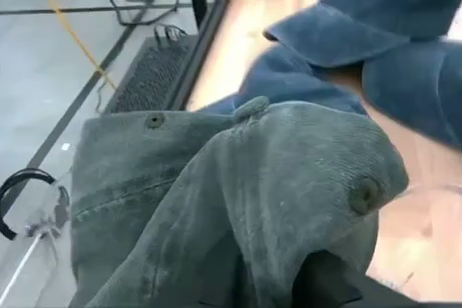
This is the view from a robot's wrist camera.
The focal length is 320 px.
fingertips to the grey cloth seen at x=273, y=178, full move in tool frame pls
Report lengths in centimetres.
Right: 0.4 cm, up: 2.6 cm and back: 1.3 cm

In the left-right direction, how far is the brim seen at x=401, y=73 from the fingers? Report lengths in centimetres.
Right: 17.6 cm

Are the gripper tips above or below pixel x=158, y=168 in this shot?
Below

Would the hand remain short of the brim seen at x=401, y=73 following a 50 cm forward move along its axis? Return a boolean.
False

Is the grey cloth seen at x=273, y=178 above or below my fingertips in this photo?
Above

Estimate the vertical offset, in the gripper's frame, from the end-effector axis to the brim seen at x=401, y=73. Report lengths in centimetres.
Up: 4.8 cm

